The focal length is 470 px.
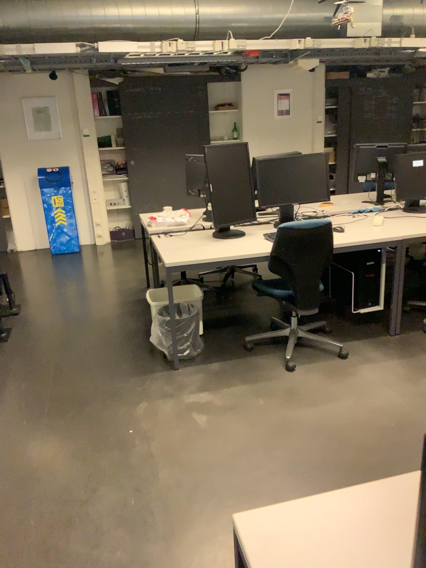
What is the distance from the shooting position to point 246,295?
4285 mm

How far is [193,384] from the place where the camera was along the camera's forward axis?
9.51 feet

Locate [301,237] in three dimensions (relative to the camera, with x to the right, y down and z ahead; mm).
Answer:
(541, -243, 2854)

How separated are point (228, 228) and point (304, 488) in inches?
77.5

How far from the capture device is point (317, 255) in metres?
2.92

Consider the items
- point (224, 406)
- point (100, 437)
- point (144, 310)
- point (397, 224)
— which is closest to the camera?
point (100, 437)

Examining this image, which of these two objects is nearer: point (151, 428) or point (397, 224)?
point (151, 428)

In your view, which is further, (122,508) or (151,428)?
(151,428)

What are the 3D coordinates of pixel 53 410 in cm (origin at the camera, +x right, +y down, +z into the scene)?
(-90, 75, 268)

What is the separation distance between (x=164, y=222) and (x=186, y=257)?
98cm

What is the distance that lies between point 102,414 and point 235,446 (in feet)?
2.58

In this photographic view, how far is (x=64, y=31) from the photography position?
4285mm

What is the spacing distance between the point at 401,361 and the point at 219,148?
6.08 feet

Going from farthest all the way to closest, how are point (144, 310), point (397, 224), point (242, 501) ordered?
point (144, 310)
point (397, 224)
point (242, 501)

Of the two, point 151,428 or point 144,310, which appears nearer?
point 151,428

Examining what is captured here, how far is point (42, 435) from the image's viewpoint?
2469 mm

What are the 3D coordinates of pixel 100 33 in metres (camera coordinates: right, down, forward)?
(-1.05, -2.29, 4.42)

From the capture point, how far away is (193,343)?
3211mm

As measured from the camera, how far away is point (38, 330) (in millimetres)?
3773

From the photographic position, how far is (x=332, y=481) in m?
2.05

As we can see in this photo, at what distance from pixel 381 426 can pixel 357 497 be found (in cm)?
152

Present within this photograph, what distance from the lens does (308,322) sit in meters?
3.65

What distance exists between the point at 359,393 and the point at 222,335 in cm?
116
